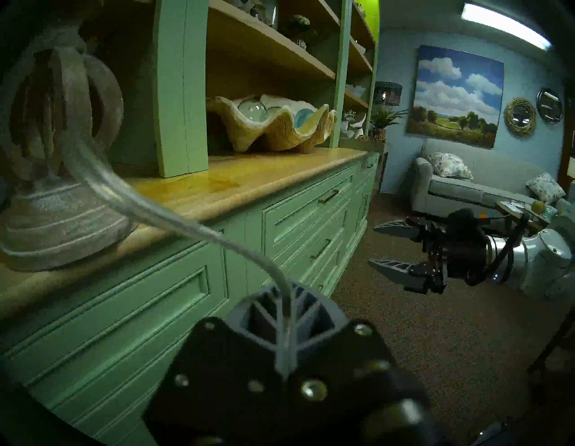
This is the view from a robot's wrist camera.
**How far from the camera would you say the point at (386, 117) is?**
2490 mm.

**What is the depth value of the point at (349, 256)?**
1523 mm.

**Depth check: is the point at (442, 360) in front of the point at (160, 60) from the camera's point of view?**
Nope.

